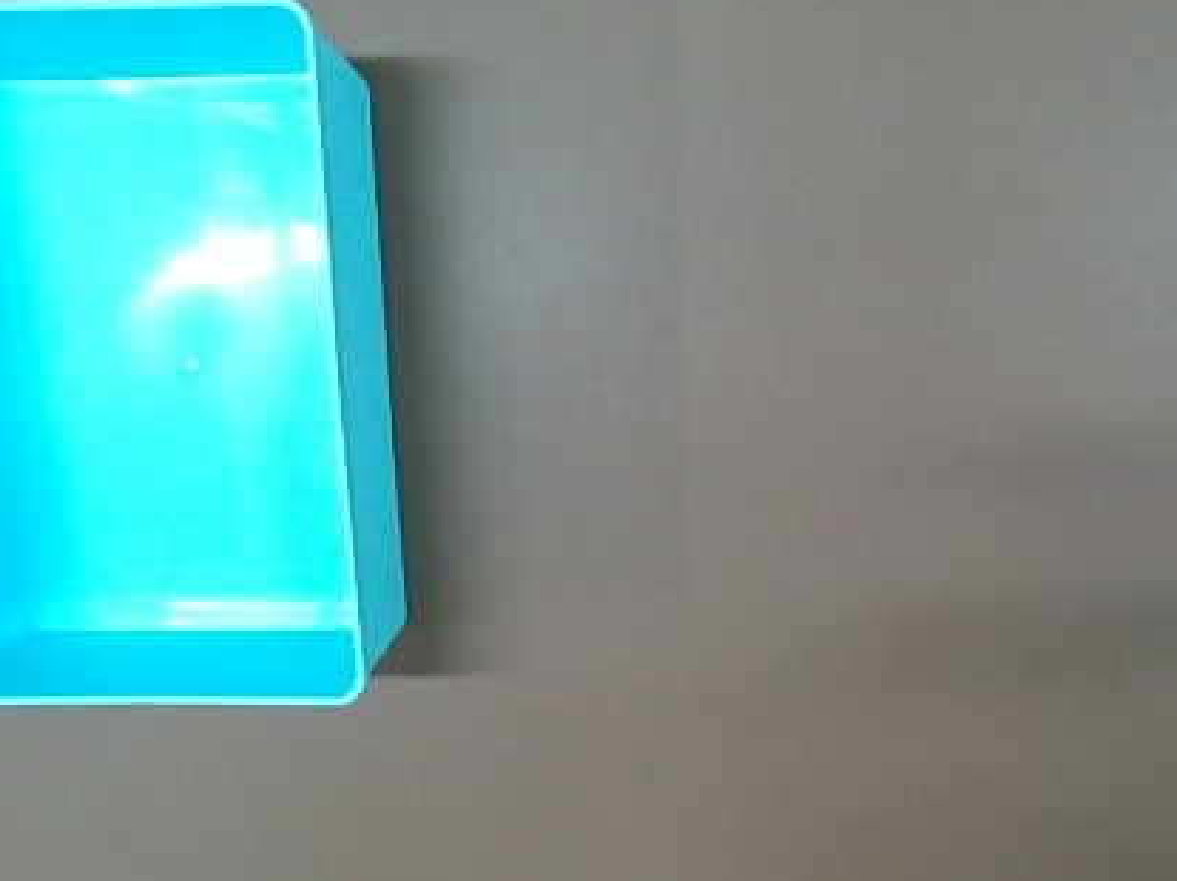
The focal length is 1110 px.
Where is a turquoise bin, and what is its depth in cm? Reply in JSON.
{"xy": [100, 245], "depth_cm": 59.2}
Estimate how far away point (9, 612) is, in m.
0.62
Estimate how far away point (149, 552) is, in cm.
62.9
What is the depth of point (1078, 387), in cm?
59.8
